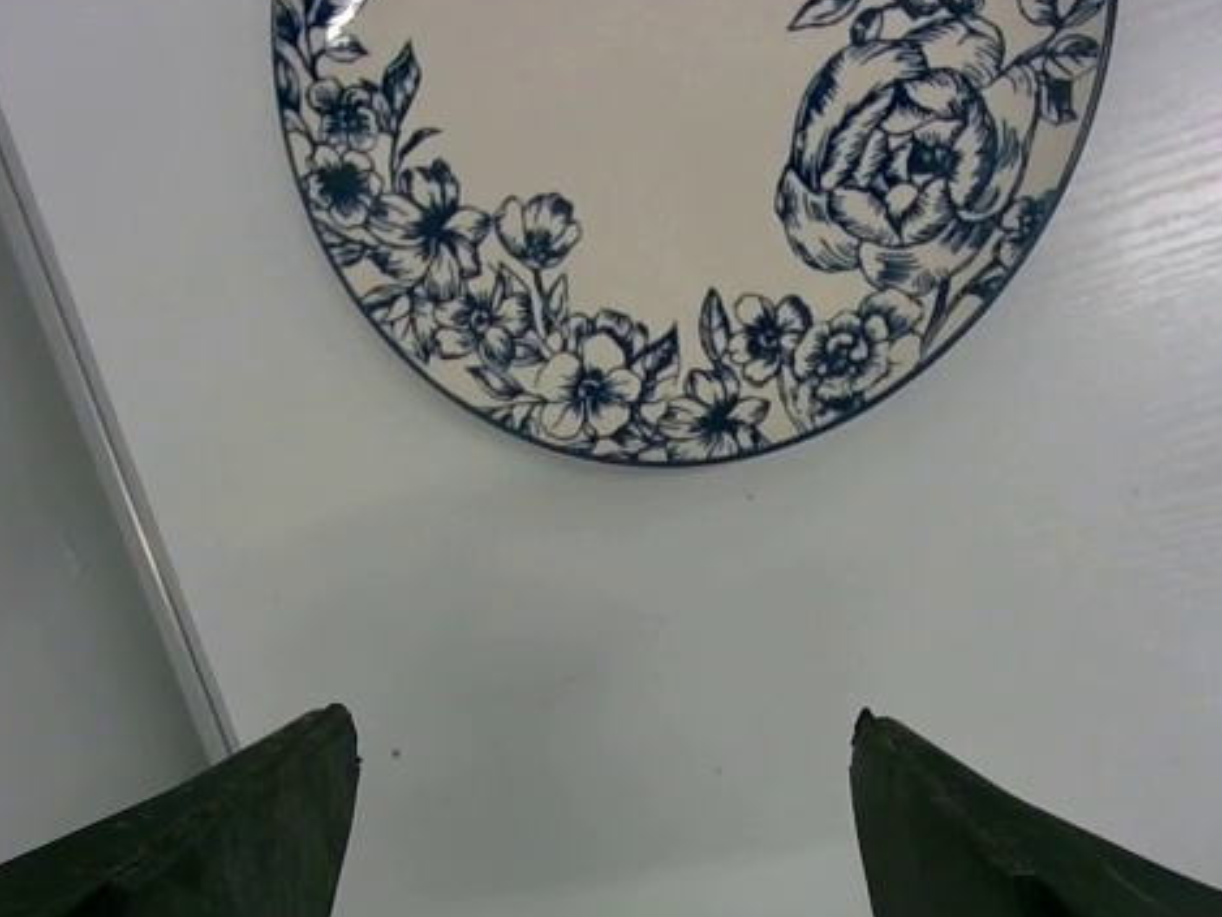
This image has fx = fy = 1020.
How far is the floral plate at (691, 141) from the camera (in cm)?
26.9
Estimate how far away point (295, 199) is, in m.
0.310
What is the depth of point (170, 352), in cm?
33.4
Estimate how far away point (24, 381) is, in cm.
37.7
